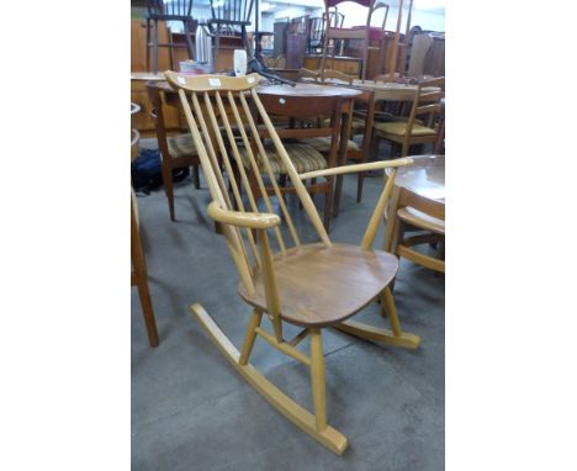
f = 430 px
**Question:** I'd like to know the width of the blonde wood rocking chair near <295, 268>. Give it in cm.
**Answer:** I'd say 71.8 centimetres.

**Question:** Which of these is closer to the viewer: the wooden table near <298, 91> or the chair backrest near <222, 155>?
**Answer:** The closer one is the chair backrest.

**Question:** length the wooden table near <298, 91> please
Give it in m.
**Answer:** 0.981 metres, roughly.

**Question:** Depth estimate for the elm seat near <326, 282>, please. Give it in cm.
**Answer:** That's 113.9 centimetres.

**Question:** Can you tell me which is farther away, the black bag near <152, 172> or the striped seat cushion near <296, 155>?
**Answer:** The black bag lies farther out.

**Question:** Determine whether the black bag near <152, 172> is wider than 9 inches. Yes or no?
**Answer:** yes

